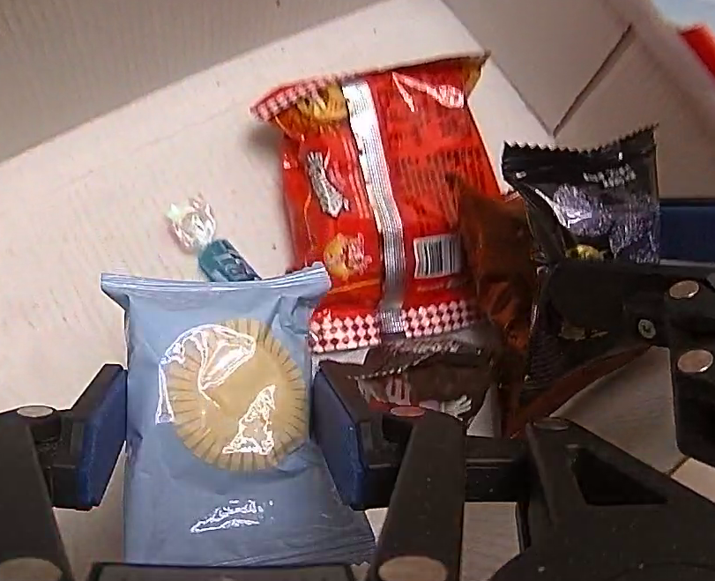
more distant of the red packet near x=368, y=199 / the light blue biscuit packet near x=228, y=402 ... red packet
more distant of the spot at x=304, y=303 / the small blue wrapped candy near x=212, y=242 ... small blue wrapped candy near x=212, y=242
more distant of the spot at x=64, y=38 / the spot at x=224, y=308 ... spot at x=64, y=38
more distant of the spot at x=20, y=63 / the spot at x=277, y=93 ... spot at x=277, y=93
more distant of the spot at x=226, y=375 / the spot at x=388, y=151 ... spot at x=388, y=151
